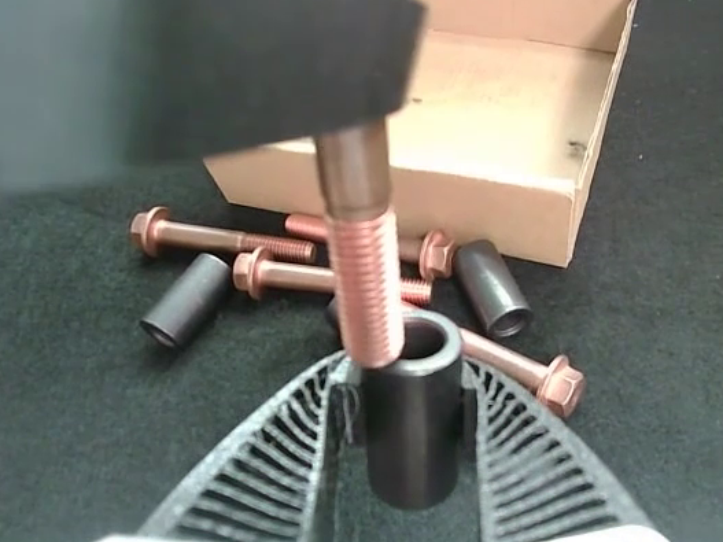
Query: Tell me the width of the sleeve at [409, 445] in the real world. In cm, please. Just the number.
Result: 1.9
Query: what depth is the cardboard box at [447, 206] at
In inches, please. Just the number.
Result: 9.1
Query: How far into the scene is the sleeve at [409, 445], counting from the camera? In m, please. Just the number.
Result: 0.115
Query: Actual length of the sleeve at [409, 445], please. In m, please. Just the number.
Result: 0.038
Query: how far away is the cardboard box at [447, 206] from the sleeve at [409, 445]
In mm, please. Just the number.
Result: 129
